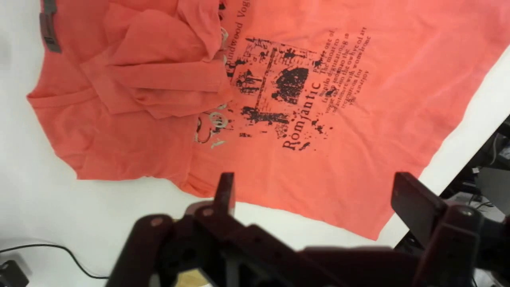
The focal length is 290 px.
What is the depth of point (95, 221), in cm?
48.5
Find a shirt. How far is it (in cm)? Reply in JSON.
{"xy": [259, 155], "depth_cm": 42.4}
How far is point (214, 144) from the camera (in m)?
0.415
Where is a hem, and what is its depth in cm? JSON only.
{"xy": [422, 151], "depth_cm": 42.1}
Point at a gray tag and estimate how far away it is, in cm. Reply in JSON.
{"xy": [50, 32], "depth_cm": 34.0}
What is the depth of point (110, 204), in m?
0.468
